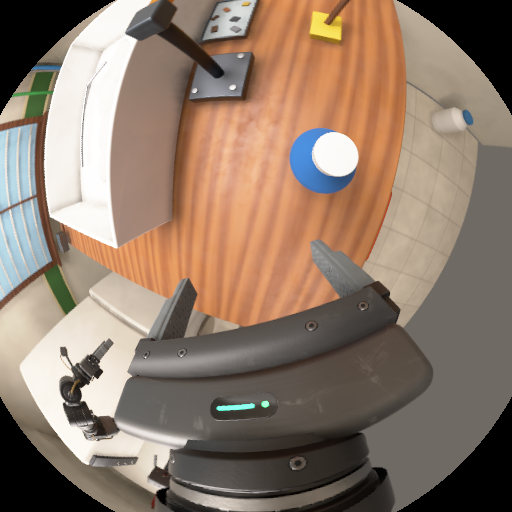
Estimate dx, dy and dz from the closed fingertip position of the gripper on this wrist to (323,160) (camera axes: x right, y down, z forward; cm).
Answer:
(5.6, -8.4, -4.0)

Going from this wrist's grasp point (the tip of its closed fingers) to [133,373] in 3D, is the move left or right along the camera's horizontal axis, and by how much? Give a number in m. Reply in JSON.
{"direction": "left", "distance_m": 0.047}

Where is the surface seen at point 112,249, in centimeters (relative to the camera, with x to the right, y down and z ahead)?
(-62.0, -2.8, 58.4)

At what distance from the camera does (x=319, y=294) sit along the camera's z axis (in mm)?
447

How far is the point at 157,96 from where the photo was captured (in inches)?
8.36

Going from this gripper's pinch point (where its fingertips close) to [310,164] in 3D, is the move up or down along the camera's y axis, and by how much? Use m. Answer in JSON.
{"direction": "up", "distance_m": 0.100}

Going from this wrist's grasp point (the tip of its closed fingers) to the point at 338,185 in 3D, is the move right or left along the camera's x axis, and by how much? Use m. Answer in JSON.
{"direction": "right", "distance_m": 0.093}

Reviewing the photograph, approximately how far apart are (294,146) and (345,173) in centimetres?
7.9

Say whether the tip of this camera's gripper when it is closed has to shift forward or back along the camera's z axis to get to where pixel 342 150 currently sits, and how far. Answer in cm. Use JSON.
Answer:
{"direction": "back", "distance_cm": 4.7}

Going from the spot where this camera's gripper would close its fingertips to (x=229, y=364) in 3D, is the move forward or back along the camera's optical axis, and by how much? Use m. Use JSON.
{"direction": "back", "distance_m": 0.102}

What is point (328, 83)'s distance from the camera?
0.217 m

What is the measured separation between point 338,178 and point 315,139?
45mm

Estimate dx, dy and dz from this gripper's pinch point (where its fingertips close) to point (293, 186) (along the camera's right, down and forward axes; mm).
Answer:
(84, -158, 192)

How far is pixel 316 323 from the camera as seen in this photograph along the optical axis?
0.055 m

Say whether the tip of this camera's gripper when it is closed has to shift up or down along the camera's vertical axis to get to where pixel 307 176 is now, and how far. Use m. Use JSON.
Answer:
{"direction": "up", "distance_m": 0.095}

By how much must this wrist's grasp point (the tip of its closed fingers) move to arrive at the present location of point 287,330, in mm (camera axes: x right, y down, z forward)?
(16, 14, -95)

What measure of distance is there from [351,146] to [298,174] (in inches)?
3.04

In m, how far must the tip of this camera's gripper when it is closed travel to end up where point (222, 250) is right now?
0.313

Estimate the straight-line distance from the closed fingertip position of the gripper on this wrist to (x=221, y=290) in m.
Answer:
0.390

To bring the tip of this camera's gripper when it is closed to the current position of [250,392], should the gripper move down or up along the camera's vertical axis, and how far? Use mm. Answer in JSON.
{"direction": "down", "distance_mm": 26}
